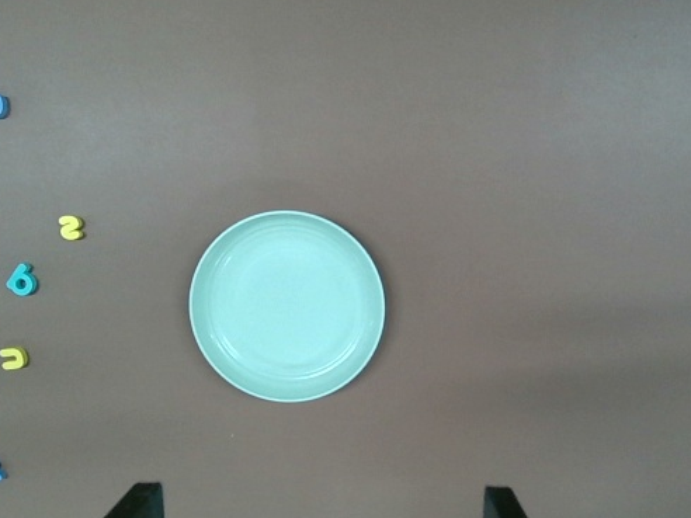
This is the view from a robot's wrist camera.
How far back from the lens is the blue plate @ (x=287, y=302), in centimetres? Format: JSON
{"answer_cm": 56.8}
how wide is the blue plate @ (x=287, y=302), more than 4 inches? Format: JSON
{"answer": true}
